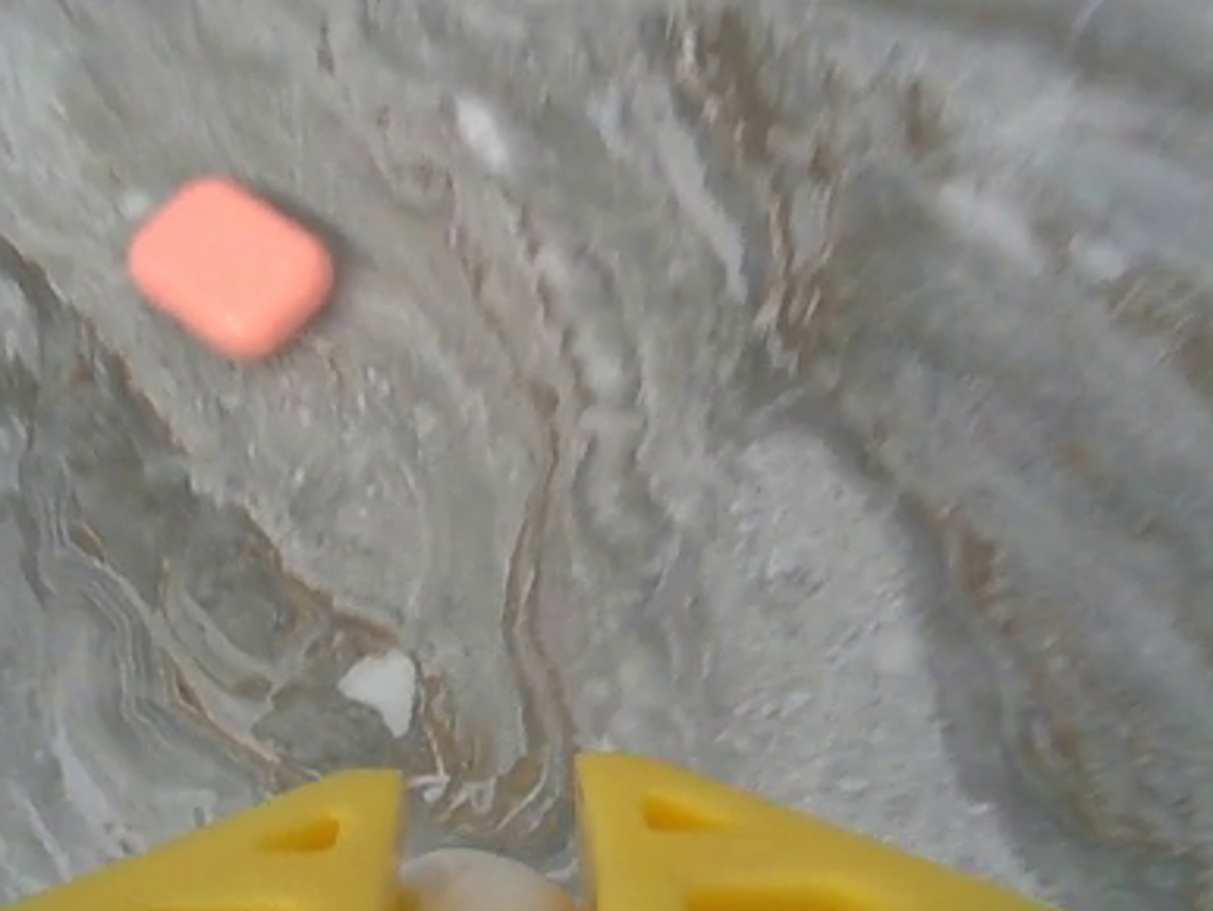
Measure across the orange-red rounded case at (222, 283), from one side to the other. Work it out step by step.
Actual size ~ 4.6 cm
Edge pixels: (191, 330), (277, 202)
Apparent size = sqrt((277 - 191)**2 + (330 - 202)**2) = 154 px
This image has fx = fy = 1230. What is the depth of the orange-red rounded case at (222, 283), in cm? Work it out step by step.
Depth = focal length * actual size / apparent size = 1230 * 4.6 / 154 = 36.7 cm
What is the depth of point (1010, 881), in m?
0.275
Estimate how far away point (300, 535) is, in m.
0.333
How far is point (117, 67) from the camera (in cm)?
42.7
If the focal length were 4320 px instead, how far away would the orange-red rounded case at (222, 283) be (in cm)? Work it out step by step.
Depth = focal length * actual size / apparent size = 4320 * 4.6 / 154 = 129.0 cm
